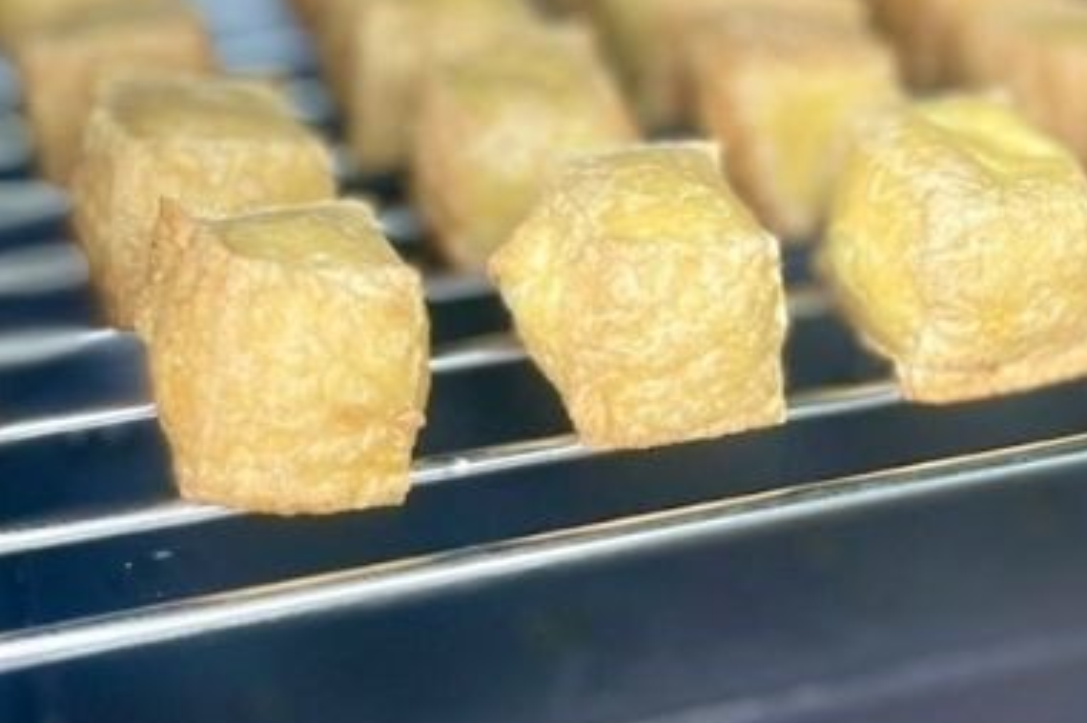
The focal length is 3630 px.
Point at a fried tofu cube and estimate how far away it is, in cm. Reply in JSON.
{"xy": [287, 358], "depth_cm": 37.9}
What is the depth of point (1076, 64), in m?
0.461
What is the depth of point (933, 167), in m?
0.407
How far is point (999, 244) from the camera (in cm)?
39.9
